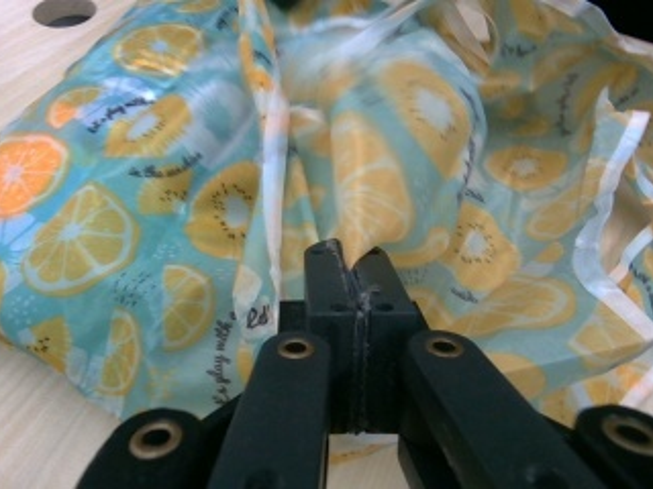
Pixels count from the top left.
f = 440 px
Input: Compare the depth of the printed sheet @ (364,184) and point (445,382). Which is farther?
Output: Farther: the printed sheet @ (364,184)
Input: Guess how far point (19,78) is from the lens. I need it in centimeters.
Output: Roughly 30.7 cm from the viewpoint.
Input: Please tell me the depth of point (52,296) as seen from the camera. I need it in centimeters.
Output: Roughly 17.6 cm from the viewpoint.
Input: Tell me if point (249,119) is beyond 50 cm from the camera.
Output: Nope
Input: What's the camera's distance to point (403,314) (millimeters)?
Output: The camera is 79 mm from point (403,314).
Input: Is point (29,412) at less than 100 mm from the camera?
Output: Nope
